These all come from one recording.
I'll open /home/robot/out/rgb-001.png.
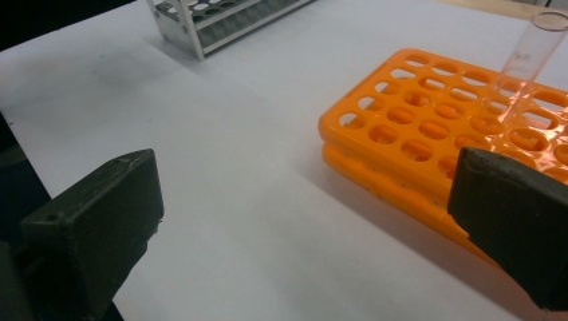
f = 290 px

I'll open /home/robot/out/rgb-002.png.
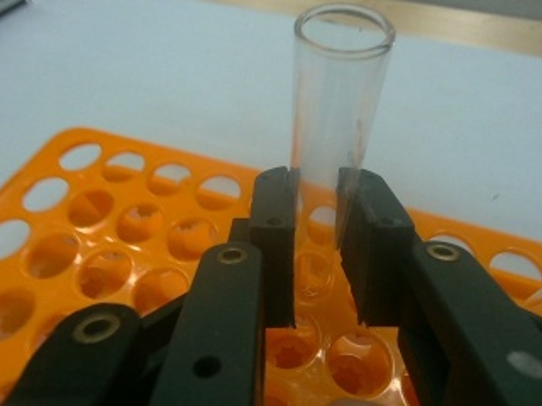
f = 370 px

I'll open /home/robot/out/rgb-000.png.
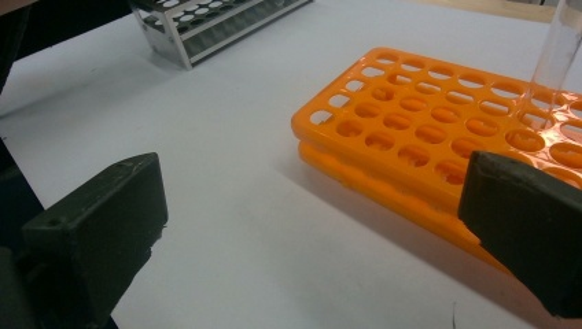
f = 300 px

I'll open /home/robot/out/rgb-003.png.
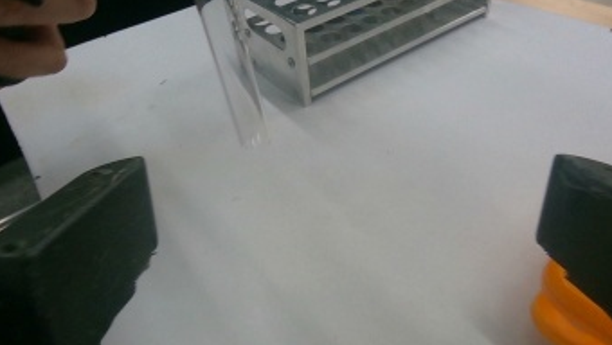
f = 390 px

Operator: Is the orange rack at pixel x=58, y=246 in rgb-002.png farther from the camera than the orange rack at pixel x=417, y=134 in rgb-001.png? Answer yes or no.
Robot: No
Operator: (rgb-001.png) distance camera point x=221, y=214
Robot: About 21.2 centimetres
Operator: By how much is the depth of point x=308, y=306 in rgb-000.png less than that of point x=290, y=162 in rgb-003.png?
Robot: 11.3 centimetres
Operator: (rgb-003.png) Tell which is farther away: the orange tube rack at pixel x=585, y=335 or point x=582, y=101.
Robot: Point x=582, y=101
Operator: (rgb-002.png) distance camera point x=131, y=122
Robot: About 24.8 centimetres
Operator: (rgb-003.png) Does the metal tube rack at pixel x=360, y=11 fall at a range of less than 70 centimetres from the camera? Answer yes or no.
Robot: Yes
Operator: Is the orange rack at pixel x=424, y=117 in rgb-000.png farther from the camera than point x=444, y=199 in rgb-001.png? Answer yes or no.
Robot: Yes
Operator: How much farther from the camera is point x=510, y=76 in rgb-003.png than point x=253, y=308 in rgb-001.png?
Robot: 16.5 centimetres
